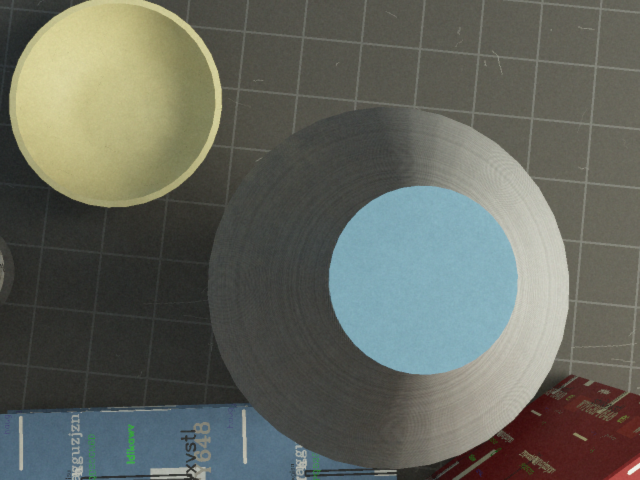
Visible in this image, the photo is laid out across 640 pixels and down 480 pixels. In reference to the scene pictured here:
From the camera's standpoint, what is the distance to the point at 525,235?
199mm

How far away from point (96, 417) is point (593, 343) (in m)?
0.24

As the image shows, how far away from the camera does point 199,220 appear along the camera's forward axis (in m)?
0.46

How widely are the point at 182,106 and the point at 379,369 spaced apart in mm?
308

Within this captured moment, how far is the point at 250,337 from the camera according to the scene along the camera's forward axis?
20.7 centimetres

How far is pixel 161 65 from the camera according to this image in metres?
0.46

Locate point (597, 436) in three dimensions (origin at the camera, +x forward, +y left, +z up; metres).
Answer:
(0.344, -0.103, -0.073)

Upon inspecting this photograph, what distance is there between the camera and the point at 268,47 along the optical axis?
18.33 inches

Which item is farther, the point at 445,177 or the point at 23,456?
the point at 23,456

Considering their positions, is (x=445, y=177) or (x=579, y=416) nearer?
(x=445, y=177)

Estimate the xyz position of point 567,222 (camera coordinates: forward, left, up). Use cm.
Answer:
(46.0, -12.2, 0.9)

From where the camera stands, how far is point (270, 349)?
20.0 cm

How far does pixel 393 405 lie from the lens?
188 mm

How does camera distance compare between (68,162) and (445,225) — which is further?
(68,162)

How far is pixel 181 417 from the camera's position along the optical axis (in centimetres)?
43.8

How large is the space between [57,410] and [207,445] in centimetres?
7.8

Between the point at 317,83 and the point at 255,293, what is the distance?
279 mm
